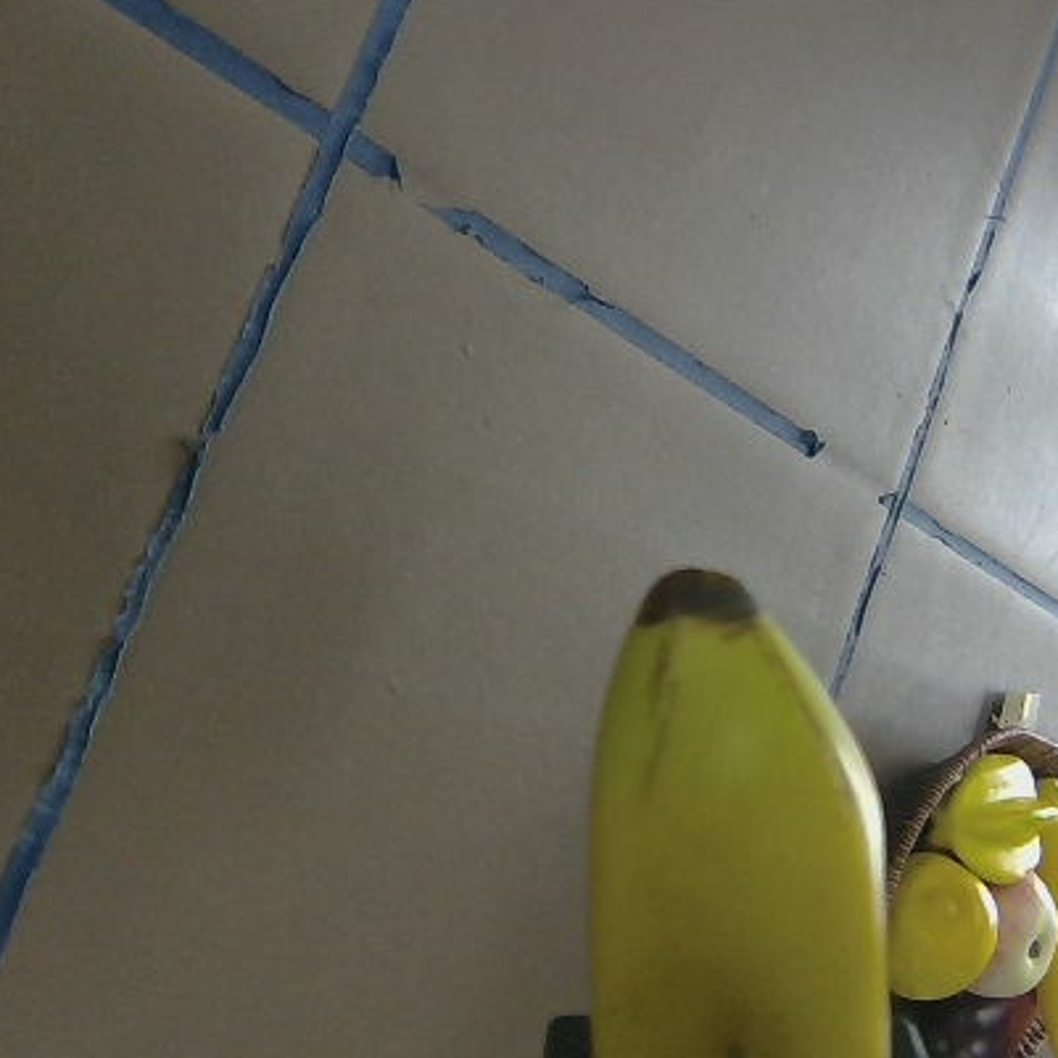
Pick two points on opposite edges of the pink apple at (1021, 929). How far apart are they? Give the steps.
Actual size ≈ 7.0 cm
Opposite edges: (1006, 996), (1034, 875)
Size in the image = √((1034 - 1006)² + (996 - 875)²) = 124 px
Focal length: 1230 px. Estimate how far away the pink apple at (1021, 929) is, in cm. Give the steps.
Depth = focal length × actual size / size in the image = 1230 × 7.0 / 124 = 69.4 cm
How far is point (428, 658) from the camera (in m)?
0.457
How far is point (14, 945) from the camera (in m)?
0.360
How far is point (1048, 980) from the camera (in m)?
0.736
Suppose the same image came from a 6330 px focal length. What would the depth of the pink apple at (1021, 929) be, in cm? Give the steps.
Depth = focal length × actual size / size in the image = 6330 × 7.0 / 124 = 357.3 cm
